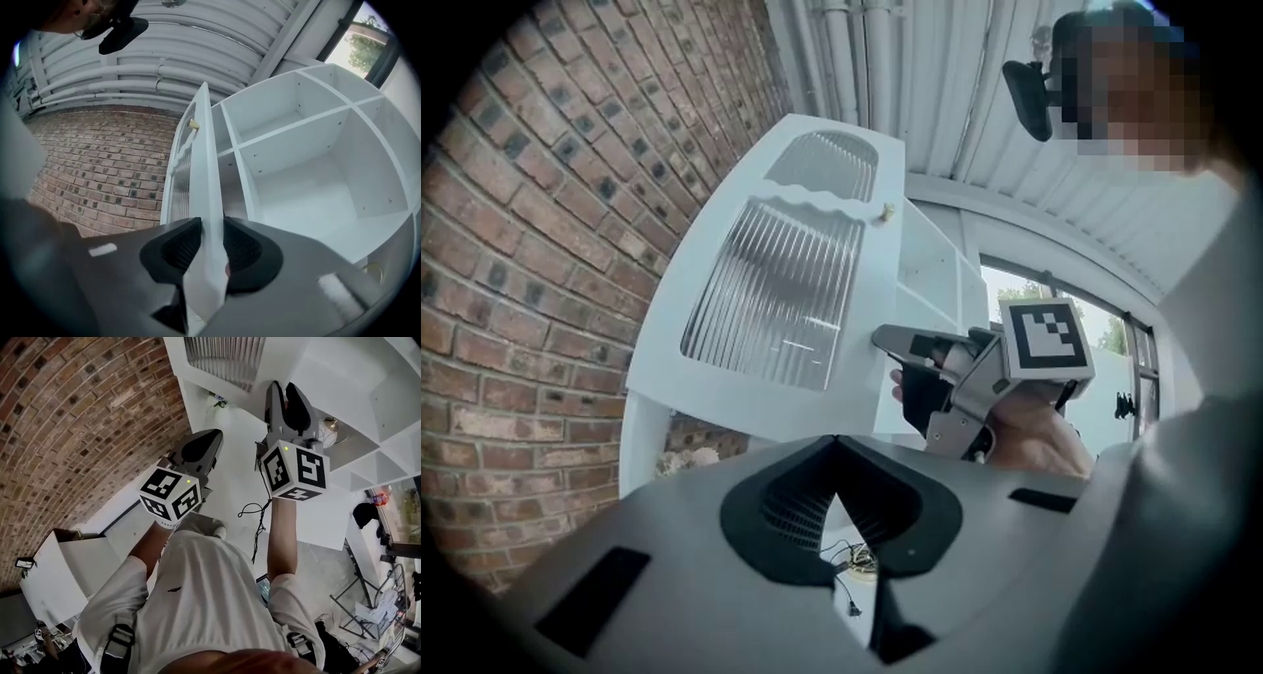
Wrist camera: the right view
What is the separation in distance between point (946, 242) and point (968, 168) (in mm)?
1121

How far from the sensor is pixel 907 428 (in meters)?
0.414

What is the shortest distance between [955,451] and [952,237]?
145.1cm

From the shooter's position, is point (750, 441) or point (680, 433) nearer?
point (680, 433)

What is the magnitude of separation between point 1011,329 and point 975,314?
2.683 feet

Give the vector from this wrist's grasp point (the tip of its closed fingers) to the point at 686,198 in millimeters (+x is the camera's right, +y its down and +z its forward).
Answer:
(-418, -415, 275)

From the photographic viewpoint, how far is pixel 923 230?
0.614 m

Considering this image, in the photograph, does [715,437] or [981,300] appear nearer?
[715,437]

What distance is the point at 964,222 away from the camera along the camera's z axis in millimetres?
1197

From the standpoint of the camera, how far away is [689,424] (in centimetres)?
52.8

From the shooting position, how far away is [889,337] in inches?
7.37

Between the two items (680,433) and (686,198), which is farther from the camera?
(680,433)

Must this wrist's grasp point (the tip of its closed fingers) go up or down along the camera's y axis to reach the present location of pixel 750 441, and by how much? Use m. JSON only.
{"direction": "down", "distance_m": 0.498}

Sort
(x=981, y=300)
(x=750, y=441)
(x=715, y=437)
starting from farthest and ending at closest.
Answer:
1. (x=750, y=441)
2. (x=981, y=300)
3. (x=715, y=437)

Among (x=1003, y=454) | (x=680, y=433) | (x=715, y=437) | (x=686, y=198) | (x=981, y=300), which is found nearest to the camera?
(x=1003, y=454)

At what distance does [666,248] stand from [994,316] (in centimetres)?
191.0

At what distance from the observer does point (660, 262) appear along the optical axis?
0.374 metres

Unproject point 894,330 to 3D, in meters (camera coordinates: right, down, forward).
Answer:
(0.052, -0.004, 0.185)

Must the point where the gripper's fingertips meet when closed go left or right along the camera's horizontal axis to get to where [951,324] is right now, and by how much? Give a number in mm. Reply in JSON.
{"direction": "right", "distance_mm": 327}

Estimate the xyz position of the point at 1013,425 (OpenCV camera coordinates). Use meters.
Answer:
(0.130, 0.068, 0.114)

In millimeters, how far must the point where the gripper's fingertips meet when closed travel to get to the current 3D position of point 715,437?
826

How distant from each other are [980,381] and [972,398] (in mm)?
13

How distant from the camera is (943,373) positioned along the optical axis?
0.151 meters

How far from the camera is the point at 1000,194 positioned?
43.81 inches

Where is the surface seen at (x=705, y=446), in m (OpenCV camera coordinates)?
(-0.509, 0.416, 0.608)

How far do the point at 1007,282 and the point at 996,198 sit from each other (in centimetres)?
70.7

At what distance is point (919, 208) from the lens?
4.147 feet
